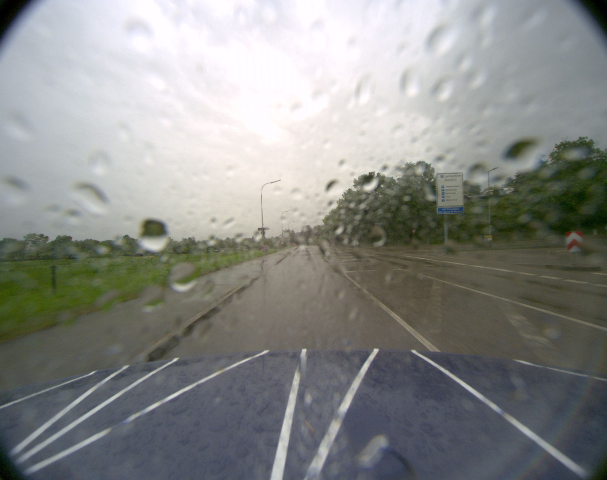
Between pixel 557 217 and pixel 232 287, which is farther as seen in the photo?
pixel 557 217

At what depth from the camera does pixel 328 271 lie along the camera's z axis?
1139 centimetres

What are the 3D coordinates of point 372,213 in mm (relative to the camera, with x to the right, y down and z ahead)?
(15420, -6524, 48433)

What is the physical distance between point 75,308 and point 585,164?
5075 centimetres

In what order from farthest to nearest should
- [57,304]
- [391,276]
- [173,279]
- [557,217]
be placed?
[557,217] → [391,276] → [173,279] → [57,304]

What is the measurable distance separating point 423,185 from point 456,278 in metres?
34.7

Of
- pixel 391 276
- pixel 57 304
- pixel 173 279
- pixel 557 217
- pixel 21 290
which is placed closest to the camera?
pixel 57 304

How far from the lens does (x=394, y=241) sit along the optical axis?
45465 mm

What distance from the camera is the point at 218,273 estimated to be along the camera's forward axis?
11.0m

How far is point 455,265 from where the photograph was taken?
1142 centimetres

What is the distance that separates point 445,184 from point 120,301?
19.3m

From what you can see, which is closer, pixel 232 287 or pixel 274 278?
pixel 232 287

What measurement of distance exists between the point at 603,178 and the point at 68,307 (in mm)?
53129

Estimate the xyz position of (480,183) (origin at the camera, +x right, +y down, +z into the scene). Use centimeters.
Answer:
(1220, -409, 1481)

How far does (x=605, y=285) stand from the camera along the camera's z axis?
6.22m

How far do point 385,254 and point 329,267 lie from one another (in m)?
9.99

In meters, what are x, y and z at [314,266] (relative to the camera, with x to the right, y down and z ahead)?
(0.63, 1.55, 13.56)

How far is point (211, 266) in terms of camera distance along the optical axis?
1181 centimetres

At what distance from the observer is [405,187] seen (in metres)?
38.8

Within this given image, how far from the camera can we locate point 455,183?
1573 cm

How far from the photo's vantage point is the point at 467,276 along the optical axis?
27.5 ft

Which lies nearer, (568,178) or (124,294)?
(124,294)

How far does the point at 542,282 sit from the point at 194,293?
36.7 feet
